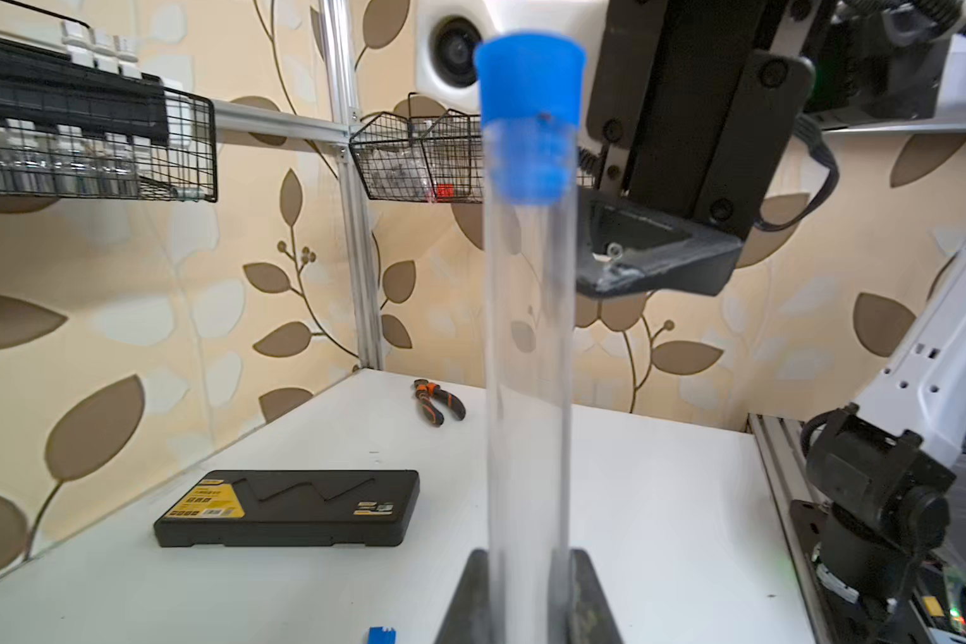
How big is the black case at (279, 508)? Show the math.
True span ≈ 24.8 cm
Edges: (169, 509), (413, 508)
Span in pixels = sqrt((413 - 169)^2 + (509 - 508)^2) = 244 px
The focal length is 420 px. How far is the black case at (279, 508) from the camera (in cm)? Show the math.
Distance from the camera = focal length * true span / span in pixels = 420 * 24.8 / 244 = 42.7 cm
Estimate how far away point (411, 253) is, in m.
0.822
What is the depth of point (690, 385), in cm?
71.5
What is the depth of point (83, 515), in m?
0.467
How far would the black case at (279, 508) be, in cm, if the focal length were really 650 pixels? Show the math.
Distance from the camera = focal length * true span / span in pixels = 650 * 24.8 / 244 = 66.1 cm
